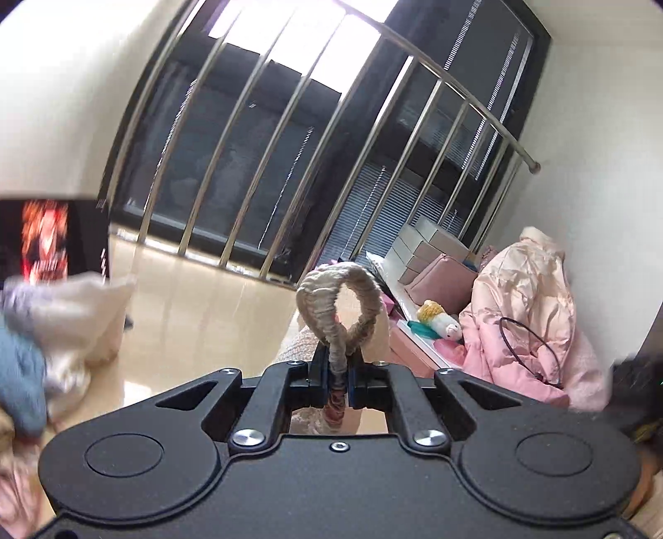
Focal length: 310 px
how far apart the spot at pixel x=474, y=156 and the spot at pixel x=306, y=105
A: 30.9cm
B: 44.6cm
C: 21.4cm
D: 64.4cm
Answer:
D
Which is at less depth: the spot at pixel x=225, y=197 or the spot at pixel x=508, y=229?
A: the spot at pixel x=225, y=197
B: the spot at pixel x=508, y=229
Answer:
A
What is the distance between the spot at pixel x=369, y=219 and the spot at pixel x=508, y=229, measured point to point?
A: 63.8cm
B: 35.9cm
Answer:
A
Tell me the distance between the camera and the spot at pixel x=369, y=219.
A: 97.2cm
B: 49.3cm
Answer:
A
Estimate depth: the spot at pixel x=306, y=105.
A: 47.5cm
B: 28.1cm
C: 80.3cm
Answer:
C
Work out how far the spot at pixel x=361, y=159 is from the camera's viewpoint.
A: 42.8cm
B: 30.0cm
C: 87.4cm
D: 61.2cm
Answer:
C
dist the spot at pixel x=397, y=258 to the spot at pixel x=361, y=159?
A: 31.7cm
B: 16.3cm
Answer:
A
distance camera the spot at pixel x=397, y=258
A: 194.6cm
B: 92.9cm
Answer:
B
